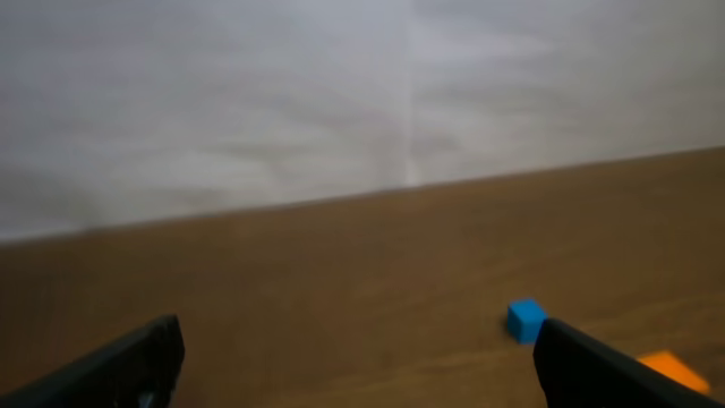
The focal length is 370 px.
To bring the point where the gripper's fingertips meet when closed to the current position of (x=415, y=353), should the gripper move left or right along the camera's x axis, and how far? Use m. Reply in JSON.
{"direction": "right", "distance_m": 0.058}

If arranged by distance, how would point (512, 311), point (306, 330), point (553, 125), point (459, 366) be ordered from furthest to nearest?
point (553, 125), point (306, 330), point (512, 311), point (459, 366)

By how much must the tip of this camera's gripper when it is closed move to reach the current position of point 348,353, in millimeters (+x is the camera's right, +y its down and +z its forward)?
(-6, 109, 261)

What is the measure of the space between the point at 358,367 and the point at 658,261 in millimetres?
416

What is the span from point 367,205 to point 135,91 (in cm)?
41.1

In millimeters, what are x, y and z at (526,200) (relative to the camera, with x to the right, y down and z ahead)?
(313, -9, 667)

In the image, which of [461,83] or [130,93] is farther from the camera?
[461,83]

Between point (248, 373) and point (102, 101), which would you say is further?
point (102, 101)

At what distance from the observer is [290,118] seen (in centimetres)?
59.7

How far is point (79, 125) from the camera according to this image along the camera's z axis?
0.527m

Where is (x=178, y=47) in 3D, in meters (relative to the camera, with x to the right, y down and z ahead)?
(-0.251, -0.225, 0.520)

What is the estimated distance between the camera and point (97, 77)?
51.1 cm

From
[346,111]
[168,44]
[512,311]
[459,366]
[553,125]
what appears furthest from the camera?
[553,125]

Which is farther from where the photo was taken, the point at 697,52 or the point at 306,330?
the point at 697,52

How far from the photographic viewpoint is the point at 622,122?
0.745 metres

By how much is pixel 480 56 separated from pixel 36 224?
0.767 m

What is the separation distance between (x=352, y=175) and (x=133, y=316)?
0.392 m

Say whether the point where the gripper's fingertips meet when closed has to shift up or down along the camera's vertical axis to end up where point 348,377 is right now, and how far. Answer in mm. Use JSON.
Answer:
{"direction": "down", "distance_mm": 120}

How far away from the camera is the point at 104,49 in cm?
50.0

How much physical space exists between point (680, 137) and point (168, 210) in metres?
1.055

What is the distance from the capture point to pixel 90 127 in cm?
53.2

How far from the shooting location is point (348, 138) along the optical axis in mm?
632

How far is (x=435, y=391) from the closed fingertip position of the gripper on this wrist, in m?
0.258

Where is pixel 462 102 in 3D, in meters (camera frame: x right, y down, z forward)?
(0.193, -0.182, 0.652)

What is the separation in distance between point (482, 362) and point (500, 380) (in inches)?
0.90

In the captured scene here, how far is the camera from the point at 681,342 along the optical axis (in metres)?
0.344

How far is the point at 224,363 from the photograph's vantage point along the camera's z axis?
0.355m
